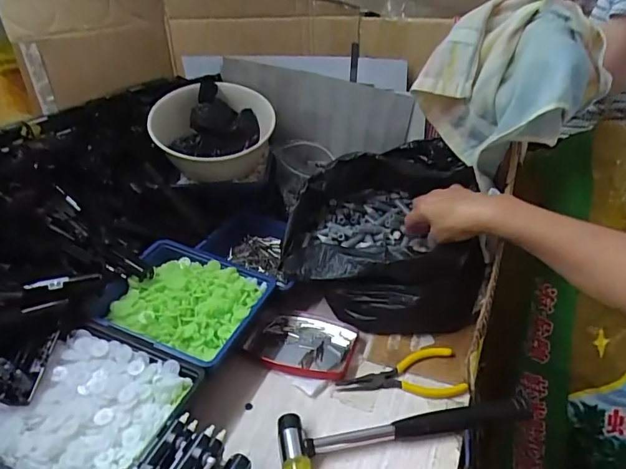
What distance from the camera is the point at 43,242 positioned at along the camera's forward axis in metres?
0.51

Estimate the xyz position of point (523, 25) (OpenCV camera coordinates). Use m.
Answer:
(0.227, -0.226, 0.488)

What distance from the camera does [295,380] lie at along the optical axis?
1.542ft

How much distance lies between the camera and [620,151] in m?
0.49

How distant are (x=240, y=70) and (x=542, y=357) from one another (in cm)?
57.6

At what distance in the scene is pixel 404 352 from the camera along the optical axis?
19.60 inches

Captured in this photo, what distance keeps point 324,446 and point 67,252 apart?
34.9 cm

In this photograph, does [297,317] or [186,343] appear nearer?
[186,343]

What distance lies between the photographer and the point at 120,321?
18.51 inches

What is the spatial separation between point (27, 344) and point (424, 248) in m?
0.44

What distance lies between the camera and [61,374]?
1.350 feet

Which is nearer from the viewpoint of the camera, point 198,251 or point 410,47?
point 198,251

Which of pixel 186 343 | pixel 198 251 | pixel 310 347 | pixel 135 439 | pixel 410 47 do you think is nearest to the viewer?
pixel 135 439

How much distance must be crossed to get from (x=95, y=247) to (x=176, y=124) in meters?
0.21

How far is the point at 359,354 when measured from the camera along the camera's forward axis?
0.50 metres

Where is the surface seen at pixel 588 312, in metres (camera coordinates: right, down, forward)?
(0.342, 0.096, 0.560)

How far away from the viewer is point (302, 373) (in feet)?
1.54

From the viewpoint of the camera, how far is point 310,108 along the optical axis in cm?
66.1

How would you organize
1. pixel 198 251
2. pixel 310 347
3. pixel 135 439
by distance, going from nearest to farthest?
pixel 135 439 → pixel 310 347 → pixel 198 251

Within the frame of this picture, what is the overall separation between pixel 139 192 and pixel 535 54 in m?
0.48

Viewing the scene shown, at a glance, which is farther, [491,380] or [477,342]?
[491,380]

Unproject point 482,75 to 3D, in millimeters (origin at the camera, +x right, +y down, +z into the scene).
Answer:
(194, -182, 518)

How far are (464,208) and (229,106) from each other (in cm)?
36.7
